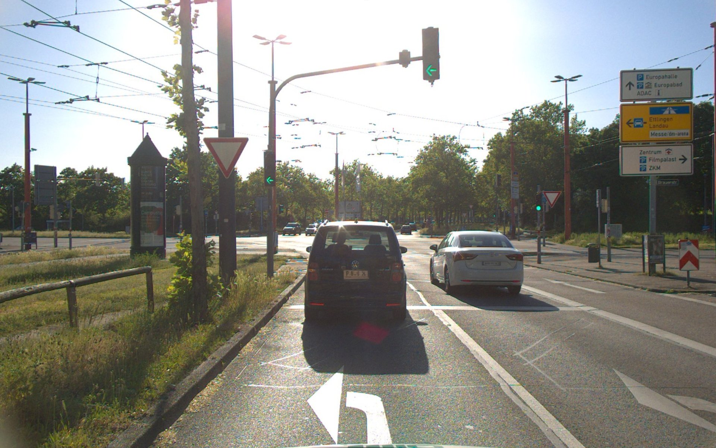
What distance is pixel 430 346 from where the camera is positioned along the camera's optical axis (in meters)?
8.62

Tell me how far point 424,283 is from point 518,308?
5.46 meters

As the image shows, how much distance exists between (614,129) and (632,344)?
13078 mm

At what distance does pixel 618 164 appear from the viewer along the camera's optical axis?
19.5 meters

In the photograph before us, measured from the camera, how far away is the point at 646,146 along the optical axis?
63.6ft

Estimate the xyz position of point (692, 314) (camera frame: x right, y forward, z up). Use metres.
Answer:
(5.97, 10.94, -1.63)

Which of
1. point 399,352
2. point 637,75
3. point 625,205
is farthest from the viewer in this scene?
point 625,205

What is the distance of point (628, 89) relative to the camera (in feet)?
63.8

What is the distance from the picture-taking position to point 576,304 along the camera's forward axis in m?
12.2

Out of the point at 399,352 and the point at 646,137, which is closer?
the point at 399,352

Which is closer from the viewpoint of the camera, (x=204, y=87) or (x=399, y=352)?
(x=399, y=352)

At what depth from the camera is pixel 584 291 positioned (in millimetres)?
15034

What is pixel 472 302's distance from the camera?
12.6 m

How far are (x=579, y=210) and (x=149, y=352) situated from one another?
76.6 m

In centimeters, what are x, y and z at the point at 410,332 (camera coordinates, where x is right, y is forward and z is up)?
(68, 893, -159)

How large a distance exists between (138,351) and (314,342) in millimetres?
2579

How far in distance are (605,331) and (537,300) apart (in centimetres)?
390

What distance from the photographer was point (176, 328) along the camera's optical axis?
25.4 feet

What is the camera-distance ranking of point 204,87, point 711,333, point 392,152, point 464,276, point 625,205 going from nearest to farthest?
point 711,333 → point 464,276 → point 204,87 → point 392,152 → point 625,205

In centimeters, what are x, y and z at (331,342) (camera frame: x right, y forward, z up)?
(-44, 809, -156)

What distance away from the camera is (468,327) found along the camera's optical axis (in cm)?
932

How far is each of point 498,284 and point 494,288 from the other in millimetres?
742

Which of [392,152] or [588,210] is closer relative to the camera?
[392,152]
